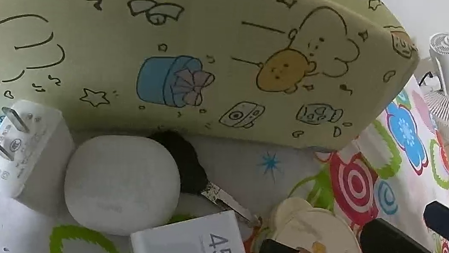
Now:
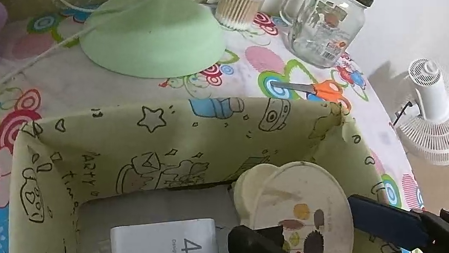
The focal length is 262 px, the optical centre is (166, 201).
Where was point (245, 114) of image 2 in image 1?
out of view
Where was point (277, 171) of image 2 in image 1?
moved
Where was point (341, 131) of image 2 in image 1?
out of view
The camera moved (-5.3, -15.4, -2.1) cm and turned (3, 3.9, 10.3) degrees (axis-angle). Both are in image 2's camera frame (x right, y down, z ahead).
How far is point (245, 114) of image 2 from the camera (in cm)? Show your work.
In image 1: out of view, so can't triangulate
Depth ~ 12.2 cm
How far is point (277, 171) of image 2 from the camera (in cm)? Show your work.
In image 1: it moved, so can't triangulate
Depth ~ 11.6 cm
